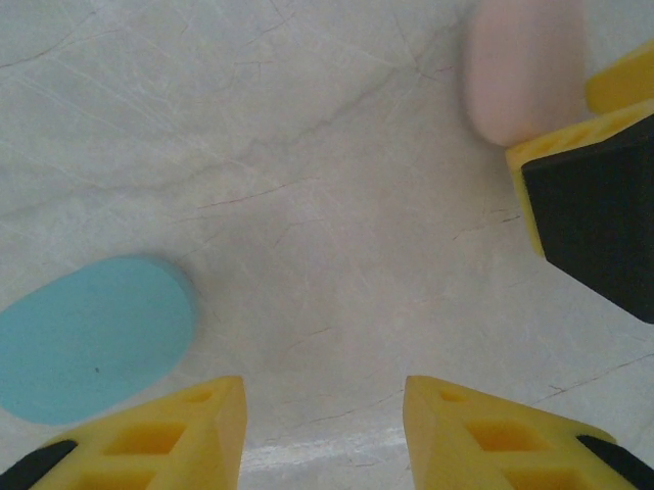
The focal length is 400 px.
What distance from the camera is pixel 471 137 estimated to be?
0.529 feet

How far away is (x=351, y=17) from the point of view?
150 millimetres

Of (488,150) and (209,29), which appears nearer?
(209,29)

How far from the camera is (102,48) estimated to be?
0.441 ft

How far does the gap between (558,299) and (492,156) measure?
0.226ft

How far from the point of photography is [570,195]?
0.11 meters

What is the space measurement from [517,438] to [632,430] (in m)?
0.17

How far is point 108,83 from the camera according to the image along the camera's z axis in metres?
0.14

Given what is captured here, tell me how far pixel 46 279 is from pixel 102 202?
0.03 metres

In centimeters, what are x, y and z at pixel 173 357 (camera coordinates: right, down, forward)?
(-4.4, 3.3, 12.0)

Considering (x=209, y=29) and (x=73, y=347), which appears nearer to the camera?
(x=73, y=347)

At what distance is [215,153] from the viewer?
143 millimetres

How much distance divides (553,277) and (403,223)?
0.239 ft

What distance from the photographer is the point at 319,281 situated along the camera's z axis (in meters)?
0.15

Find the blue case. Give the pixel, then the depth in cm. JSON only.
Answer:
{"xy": [93, 337], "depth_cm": 11.4}

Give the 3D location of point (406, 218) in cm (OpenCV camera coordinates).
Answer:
(3.3, -1.1, 15.7)

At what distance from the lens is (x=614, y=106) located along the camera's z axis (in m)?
0.16
